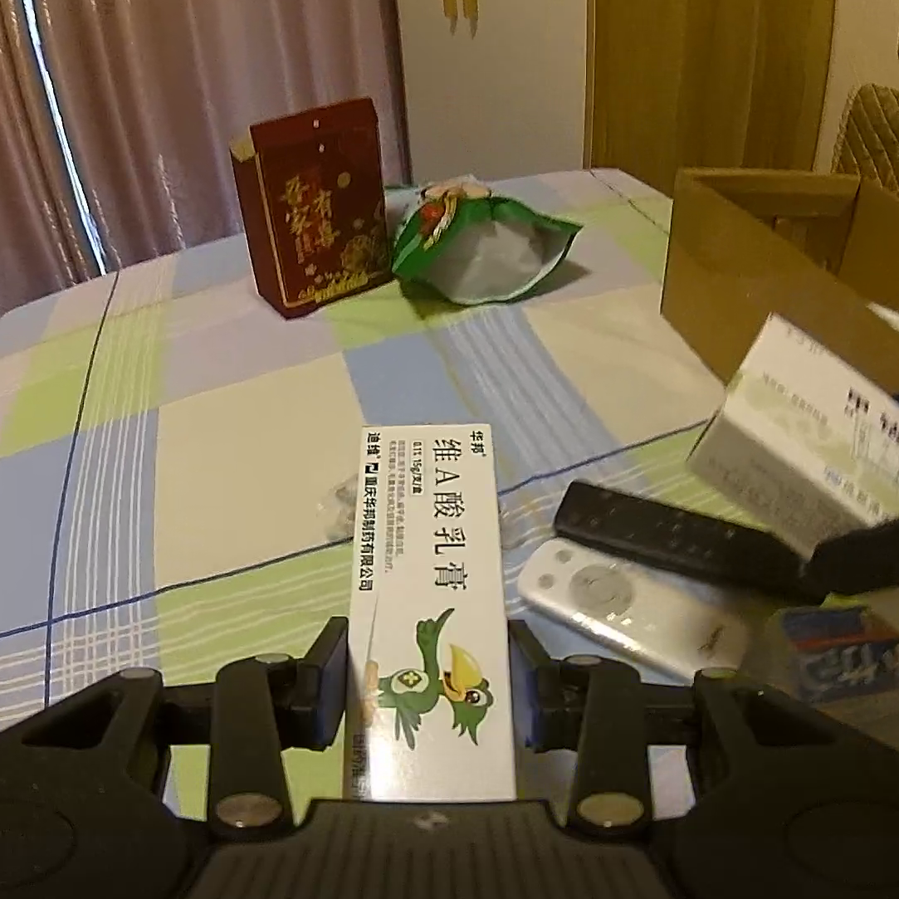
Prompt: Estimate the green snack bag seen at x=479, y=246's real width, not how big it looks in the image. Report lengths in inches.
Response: 4.8in

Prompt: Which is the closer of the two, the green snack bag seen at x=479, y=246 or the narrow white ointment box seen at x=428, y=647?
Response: the narrow white ointment box

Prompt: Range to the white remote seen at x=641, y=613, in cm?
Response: 26.1cm

